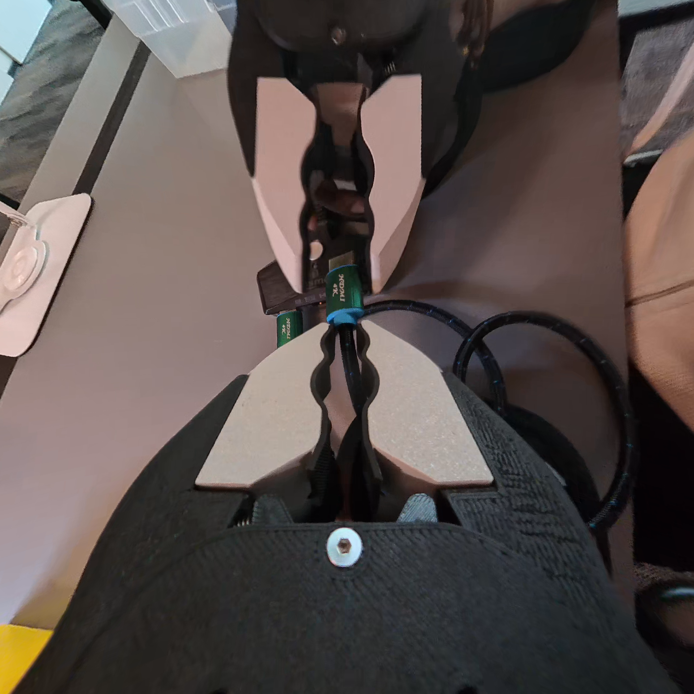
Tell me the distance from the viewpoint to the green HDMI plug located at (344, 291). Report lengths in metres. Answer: 0.136 metres
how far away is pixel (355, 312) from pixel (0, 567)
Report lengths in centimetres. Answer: 40.1 centimetres
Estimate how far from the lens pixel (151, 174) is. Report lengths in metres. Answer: 0.354 metres
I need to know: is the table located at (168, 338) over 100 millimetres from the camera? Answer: yes
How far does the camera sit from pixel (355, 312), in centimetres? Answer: 13.3 centimetres
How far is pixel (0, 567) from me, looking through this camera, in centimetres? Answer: 26.1 centimetres
